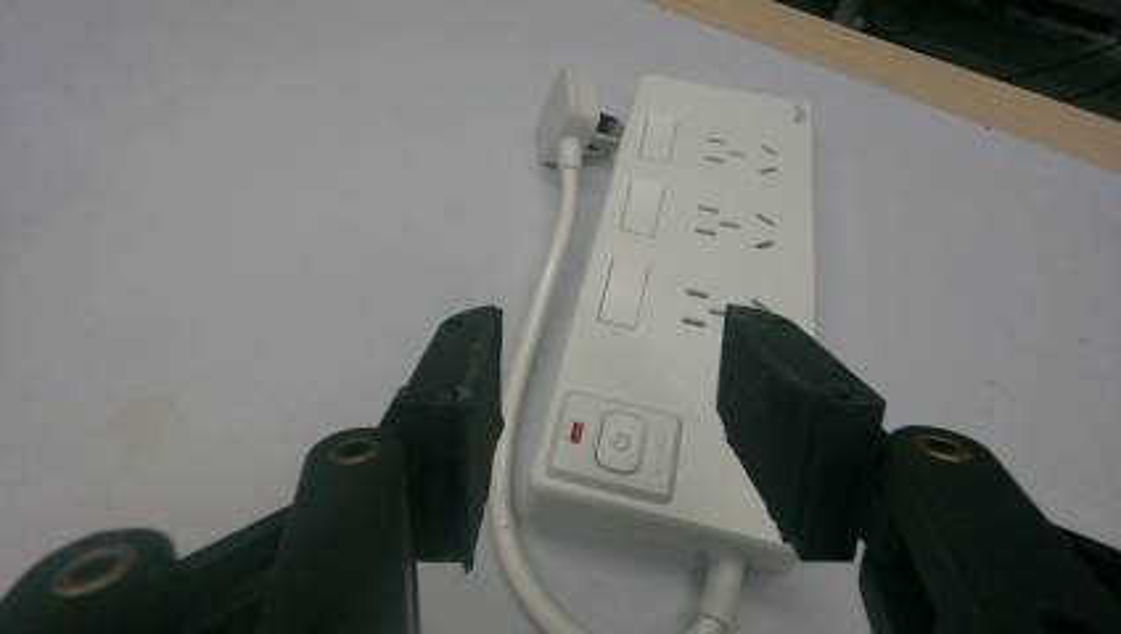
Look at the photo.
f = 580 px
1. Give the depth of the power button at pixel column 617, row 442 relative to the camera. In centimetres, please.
17.4 centimetres.
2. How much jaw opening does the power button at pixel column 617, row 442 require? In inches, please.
0.5 inches.
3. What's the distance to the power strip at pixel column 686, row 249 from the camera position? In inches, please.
8.7 inches.
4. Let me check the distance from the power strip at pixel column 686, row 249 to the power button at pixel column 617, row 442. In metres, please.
0.086 metres.
